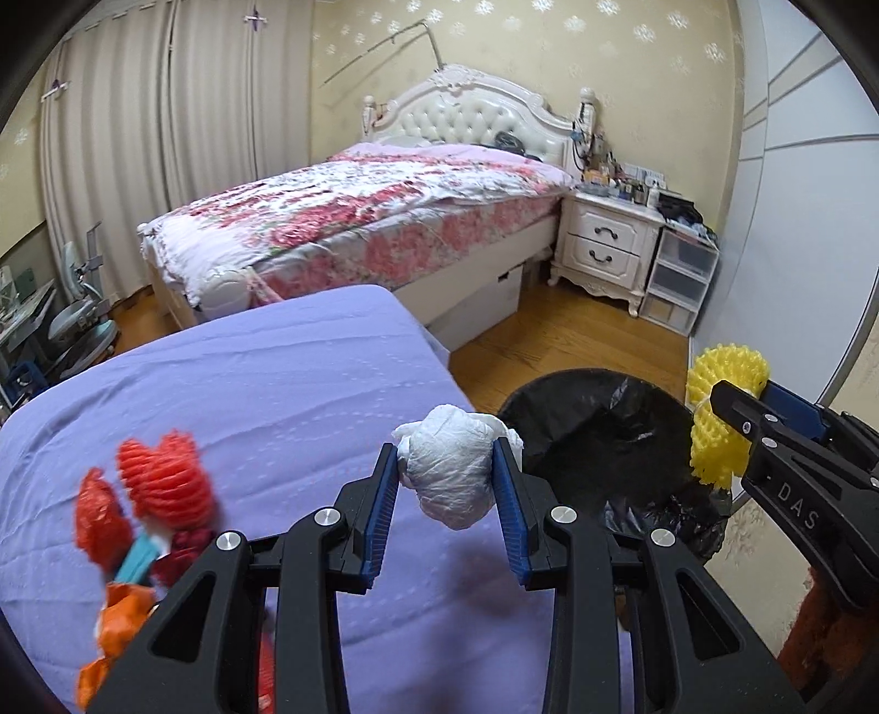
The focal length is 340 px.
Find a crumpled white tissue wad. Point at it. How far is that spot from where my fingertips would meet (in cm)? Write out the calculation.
Where the fingertips would meet: pixel (443, 457), depth ~ 13.1 cm
Crumpled white tissue wad: pixel (451, 467), depth ~ 10.7 cm
Ahead = object depth - fingertip depth = 10.7 - 13.1 = -2.4 cm
Right of the fingertips ~ 0.3 cm
Down from the fingertips ~ -0.3 cm
Straight-line distance = sqrt(ahead**2 + right**2 + down**2) = sqrt((-2.4)**2 + 0.3**2 + (-0.3)**2) = 2.4 cm
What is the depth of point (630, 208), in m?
1.335
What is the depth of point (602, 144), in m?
1.486
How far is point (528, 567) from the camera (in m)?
0.063
